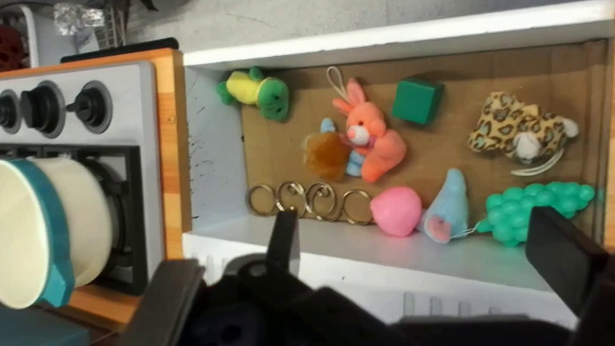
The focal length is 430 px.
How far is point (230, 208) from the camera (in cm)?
45.0
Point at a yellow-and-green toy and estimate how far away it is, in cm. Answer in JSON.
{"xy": [261, 93], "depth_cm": 40.2}
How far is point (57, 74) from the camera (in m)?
0.440
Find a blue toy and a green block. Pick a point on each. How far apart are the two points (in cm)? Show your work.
Blue toy: at (449, 202), depth ≈ 34.5 cm
Green block: at (416, 101), depth ≈ 33.8 cm
Offset across the image ≈ 8.6 cm
Depth offset = 34.5 - 33.8 = 0.7 cm
Straight-line distance = sqrt(offset across the image^2 + depth offset^2) = sqrt(8.6^2 + 0.7^2) = 8.6 cm
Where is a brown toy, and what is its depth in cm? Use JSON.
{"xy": [325, 155], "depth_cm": 38.8}
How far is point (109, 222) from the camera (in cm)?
39.1
